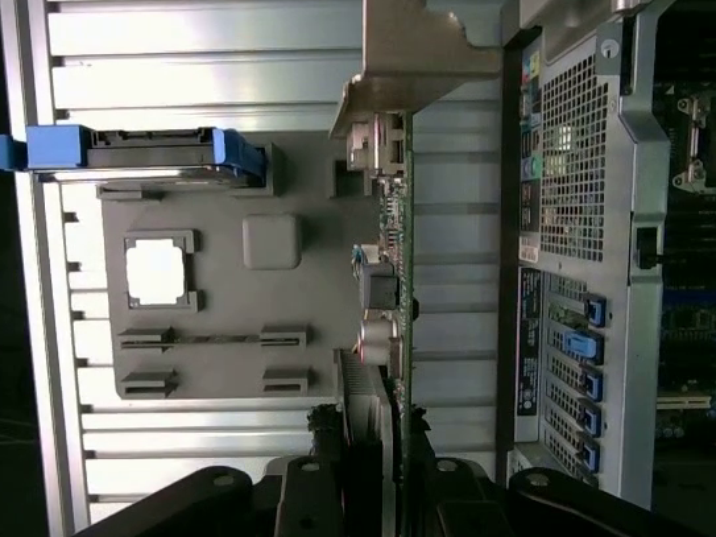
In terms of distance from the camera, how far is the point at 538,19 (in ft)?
1.086

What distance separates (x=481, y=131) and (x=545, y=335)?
0.542ft

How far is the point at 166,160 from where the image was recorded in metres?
0.252

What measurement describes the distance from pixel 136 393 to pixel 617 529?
0.377 metres

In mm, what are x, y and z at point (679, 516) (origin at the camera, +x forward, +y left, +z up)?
(332, -204, -158)

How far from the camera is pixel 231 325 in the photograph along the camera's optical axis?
41.1 centimetres

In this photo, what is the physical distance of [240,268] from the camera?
407 mm

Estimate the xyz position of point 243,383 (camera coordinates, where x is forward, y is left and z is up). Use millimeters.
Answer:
(415, 93, -93)

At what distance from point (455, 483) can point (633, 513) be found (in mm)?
31

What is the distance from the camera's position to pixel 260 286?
1.343ft

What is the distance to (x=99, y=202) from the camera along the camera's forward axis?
0.406 m

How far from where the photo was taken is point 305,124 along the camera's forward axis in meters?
0.403

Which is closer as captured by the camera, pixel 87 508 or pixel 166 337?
pixel 166 337

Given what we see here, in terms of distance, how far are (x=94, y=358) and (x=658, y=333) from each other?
40.3 centimetres

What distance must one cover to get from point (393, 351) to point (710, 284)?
1.232 feet

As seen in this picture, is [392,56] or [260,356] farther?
[260,356]

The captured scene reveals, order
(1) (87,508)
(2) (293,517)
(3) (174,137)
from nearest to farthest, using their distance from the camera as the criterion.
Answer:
(2) (293,517)
(3) (174,137)
(1) (87,508)

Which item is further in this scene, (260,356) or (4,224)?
(4,224)

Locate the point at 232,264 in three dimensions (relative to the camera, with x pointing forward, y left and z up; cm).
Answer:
(40.6, 9.9, 0.3)

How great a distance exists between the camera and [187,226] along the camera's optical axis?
1.316 feet

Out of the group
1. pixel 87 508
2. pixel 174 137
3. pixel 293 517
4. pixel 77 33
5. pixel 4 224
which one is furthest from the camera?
pixel 4 224

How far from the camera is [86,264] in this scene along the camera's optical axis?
41.1 centimetres

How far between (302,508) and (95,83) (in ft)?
1.343
